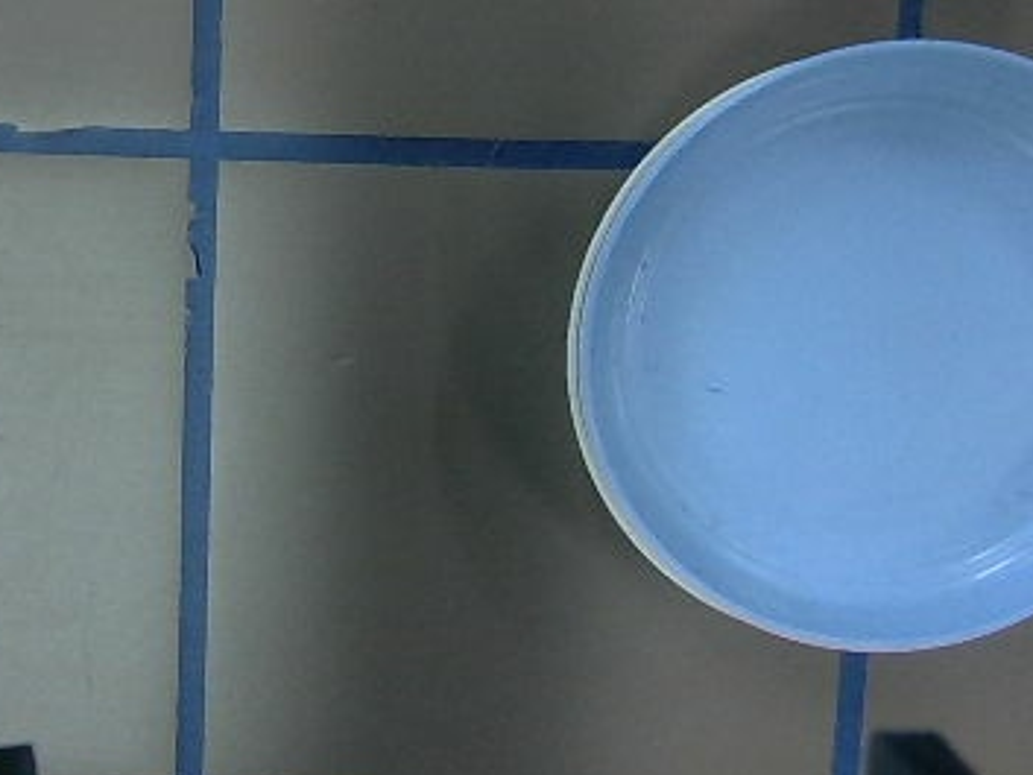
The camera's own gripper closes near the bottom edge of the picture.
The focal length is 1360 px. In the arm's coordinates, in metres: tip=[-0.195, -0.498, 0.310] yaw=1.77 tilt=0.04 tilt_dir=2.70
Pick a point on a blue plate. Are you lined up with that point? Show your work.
Blue plate: at (893, 314)
Going straight down, the gripper lands at: (358, 374)
Gap right in the picture: about 0.188 m
Gap up in the picture: about 0.017 m
Picture right, in the arm's axes = (cos(yaw), sin(yaw)) = (cos(1.77), sin(1.77)) = (-0.198, 0.980)
Picture up, in the arm's axes = (-sin(yaw), cos(yaw)) = (-0.980, -0.198)
Move = gap right * picture right + gap up * picture up = 0.188 * (-0.198, 0.980) + 0.017 * (-0.980, -0.198) = (-0.054, 0.181) m
Target = tip + move = (-0.195, -0.498) + (-0.054, 0.181) = (-0.249, -0.317) m
Length of the move = sqrt((-0.054)^2 + 0.181^2) = 0.189 m
Lined up (within 0.02 m)? 0.189 >= 0.02, so no
